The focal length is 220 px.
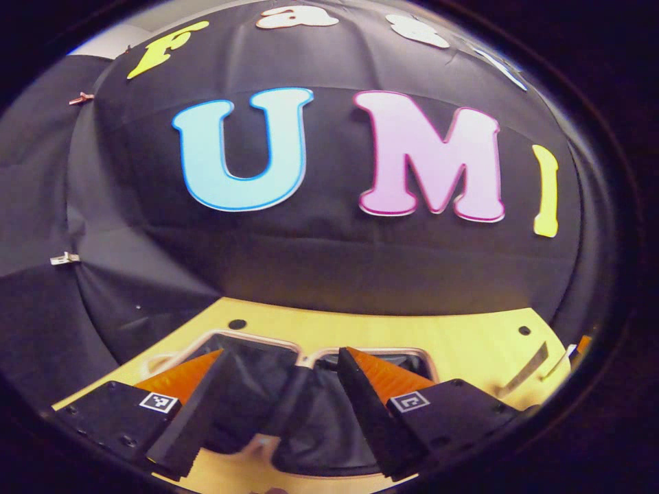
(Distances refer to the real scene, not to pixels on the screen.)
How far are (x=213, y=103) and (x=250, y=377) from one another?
597 millimetres

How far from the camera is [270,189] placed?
393 mm

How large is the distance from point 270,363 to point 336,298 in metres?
0.248

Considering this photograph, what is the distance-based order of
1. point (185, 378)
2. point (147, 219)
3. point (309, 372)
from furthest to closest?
point (147, 219)
point (309, 372)
point (185, 378)

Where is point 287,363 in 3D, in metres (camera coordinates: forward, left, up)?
(0.330, 0.063, -0.233)

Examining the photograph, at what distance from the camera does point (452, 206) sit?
1.268ft

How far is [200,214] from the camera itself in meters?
0.441

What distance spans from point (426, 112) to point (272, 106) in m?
0.280

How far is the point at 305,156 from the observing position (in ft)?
1.188

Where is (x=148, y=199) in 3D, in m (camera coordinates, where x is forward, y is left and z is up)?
(0.428, 0.475, 0.153)

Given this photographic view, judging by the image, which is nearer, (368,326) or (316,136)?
(316,136)

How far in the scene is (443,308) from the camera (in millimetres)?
511

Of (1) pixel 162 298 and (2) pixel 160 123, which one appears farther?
(1) pixel 162 298

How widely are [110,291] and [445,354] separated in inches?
36.38

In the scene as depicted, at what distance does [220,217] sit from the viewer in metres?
0.440

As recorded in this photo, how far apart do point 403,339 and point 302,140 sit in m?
0.517

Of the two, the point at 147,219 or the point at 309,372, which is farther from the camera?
the point at 147,219

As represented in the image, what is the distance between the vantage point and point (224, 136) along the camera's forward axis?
0.349 metres

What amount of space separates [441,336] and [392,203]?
374mm

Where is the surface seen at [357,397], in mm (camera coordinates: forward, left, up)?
(97, -22, -95)

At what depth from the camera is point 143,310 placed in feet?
1.590

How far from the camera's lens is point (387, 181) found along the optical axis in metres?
0.375

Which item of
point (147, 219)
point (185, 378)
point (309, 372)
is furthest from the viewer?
point (147, 219)
